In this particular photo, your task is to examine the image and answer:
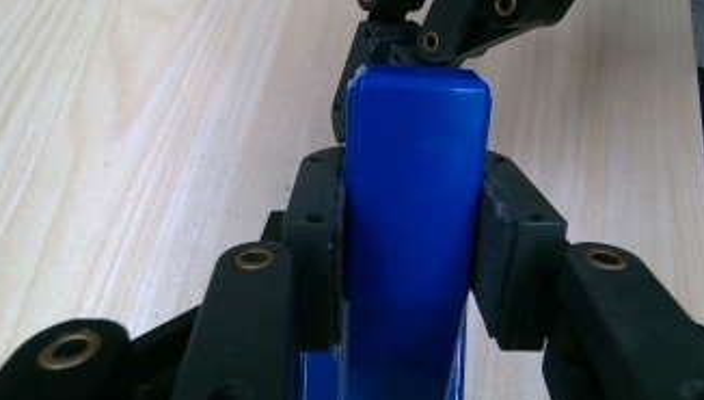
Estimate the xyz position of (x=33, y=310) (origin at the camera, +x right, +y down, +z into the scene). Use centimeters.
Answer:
(-11.5, 4.0, 17.4)

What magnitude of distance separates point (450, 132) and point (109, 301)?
0.495 feet

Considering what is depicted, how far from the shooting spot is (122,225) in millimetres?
184

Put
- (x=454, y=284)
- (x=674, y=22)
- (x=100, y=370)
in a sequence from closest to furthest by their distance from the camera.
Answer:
(x=100, y=370) < (x=454, y=284) < (x=674, y=22)

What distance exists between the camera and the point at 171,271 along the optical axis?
177mm

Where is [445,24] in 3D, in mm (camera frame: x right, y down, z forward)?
(23, -43, 113)

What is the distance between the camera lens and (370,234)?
0.079m

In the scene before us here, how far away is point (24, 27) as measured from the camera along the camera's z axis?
0.220m

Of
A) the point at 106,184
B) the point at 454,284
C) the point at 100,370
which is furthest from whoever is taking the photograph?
the point at 106,184

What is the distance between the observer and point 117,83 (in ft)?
0.680

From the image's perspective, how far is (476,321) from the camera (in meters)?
0.167

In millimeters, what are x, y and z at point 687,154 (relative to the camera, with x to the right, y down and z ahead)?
(139, -19, 187)

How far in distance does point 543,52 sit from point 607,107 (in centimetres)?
3.7

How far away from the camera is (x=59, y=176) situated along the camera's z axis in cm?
19.2

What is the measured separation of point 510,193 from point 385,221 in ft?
0.071

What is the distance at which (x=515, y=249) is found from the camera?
71mm

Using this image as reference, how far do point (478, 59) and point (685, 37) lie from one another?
99 millimetres

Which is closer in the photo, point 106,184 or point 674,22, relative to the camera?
point 106,184

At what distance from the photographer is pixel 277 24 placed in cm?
21.6

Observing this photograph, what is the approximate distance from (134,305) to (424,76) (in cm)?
14.5

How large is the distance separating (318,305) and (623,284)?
4.4 centimetres

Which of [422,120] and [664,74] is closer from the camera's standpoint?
[422,120]
